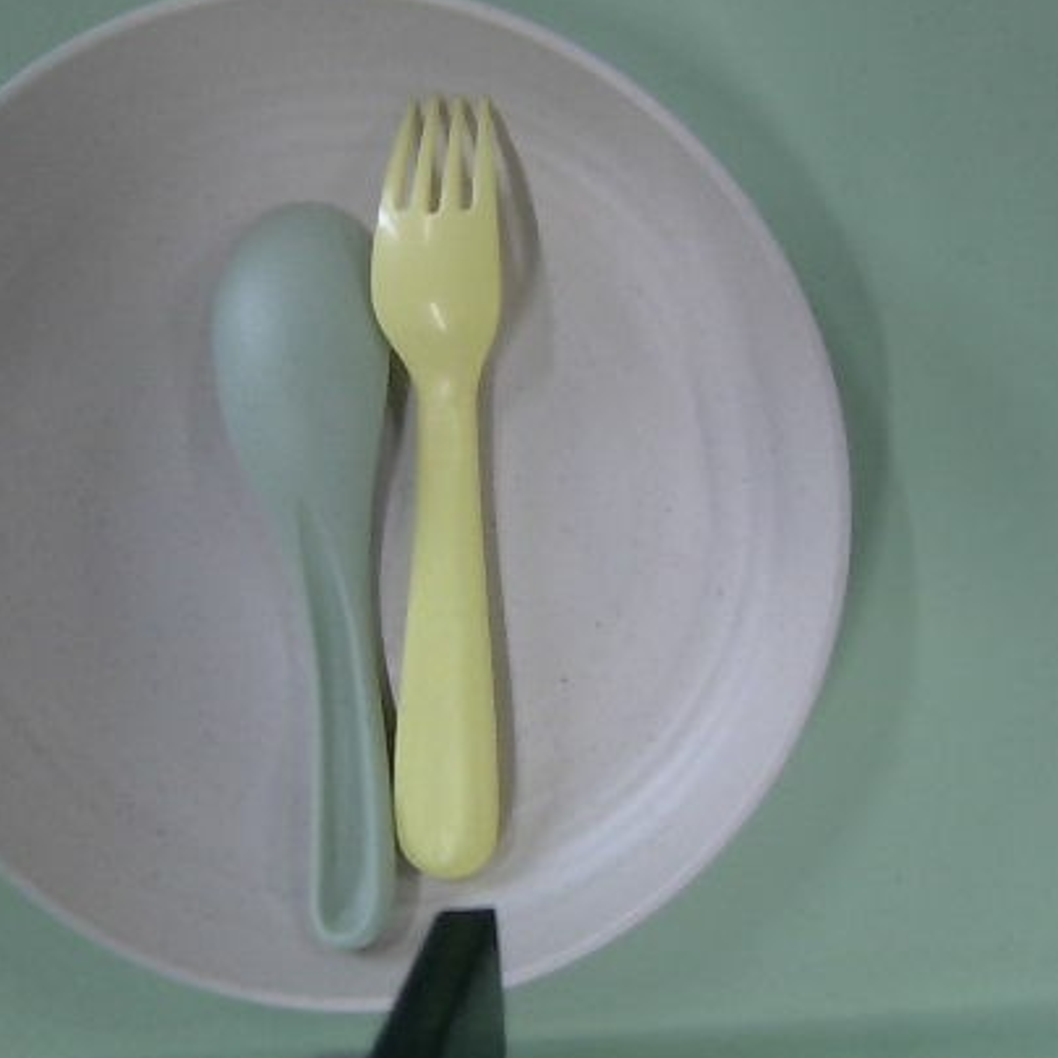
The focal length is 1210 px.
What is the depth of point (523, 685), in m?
0.261
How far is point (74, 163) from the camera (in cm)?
23.4
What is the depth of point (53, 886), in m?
0.245
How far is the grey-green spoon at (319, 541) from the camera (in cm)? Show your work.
Actual size ≈ 15.3 cm
Edges: (286, 208), (360, 946)
Size in the image = sqrt((360 - 286)^2 + (946 - 208)^2) = 742 px
Depth = focal length * actual size / size in the image = 1210 * 15.3 / 742 = 25.0 cm
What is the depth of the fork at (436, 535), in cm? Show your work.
Actual size ≈ 15.7 cm
Edges: (436, 100), (436, 873)
Size in the image = 873 - 100 = 773 px
Depth = focal length * actual size / size in the image = 1210 * 15.7 / 773 = 24.6 cm
